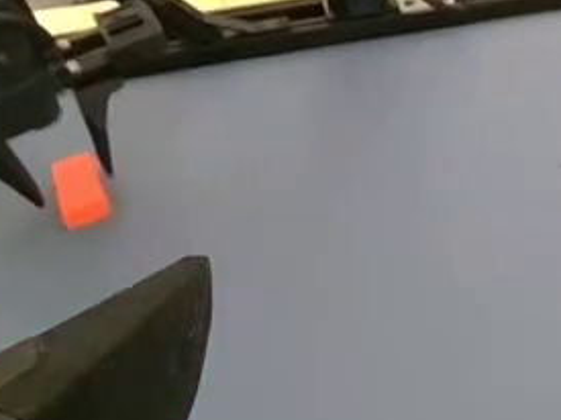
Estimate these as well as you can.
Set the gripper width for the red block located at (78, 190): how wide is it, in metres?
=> 0.031 m.
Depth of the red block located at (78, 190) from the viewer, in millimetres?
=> 421 mm.
